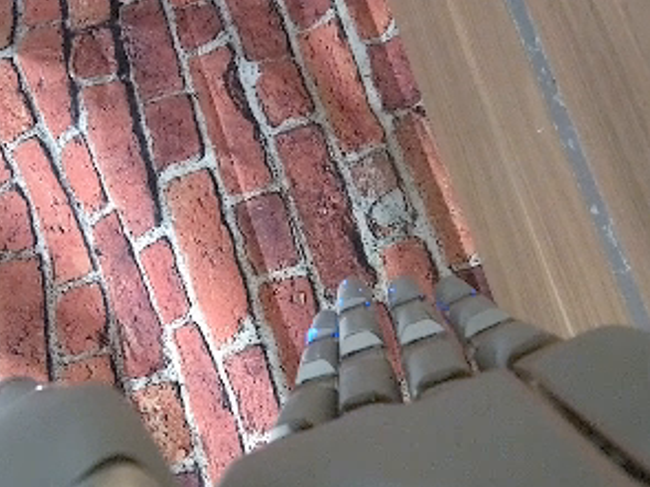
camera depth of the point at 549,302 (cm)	40
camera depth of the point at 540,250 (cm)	39
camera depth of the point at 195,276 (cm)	53
